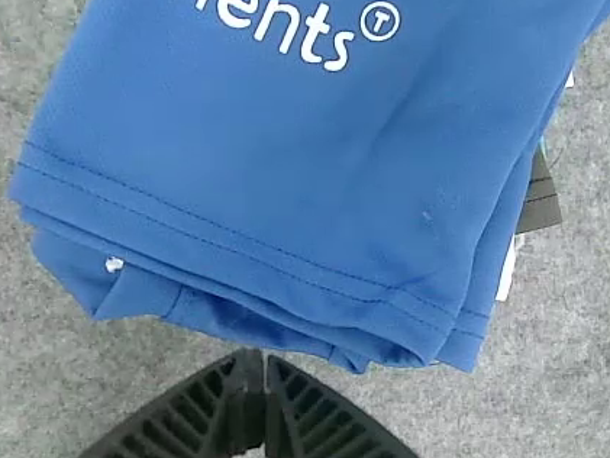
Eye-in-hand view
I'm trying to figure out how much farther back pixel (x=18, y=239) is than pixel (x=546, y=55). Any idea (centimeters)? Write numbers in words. Five centimetres.
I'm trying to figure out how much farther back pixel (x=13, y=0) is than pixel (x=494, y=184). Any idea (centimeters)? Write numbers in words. Five centimetres.
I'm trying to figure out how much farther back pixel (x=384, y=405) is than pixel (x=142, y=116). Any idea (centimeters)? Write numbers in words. Ten centimetres.
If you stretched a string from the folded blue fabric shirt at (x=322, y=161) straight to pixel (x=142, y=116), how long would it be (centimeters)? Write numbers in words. Six centimetres.
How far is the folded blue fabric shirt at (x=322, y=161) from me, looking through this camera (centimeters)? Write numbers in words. Twenty-one centimetres.
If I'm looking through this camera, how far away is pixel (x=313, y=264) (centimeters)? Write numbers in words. Twenty centimetres.
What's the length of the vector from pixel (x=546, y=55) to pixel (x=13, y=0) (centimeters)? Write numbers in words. Twenty centimetres.
